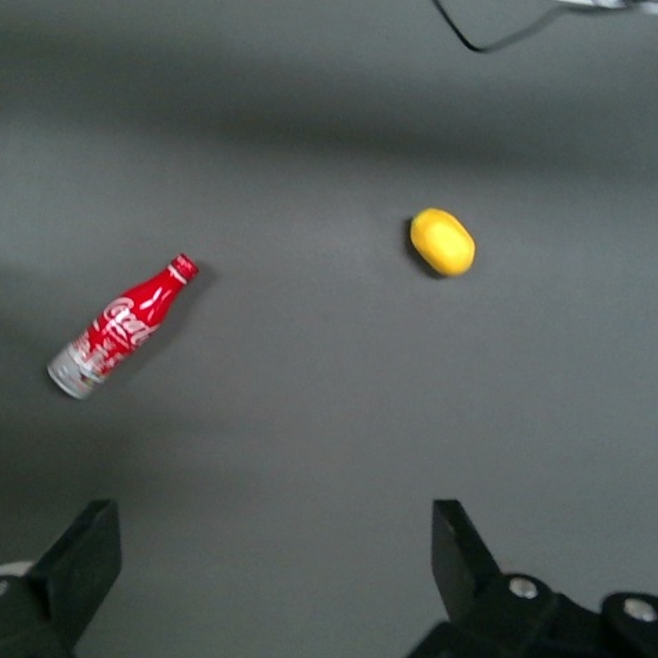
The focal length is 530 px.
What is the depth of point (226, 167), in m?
0.603
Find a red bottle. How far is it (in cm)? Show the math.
Pixel: (120, 328)
Edges: (61, 388), (190, 259)
Size in pixels = √((190 − 61)² + (388 − 259)²) = 182 px
Actual size ≈ 19.9 cm
Depth = focal length × actual size / size in pixels = 530 × 19.9 / 182 = 58.0 cm
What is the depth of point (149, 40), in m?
0.586
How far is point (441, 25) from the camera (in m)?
0.610
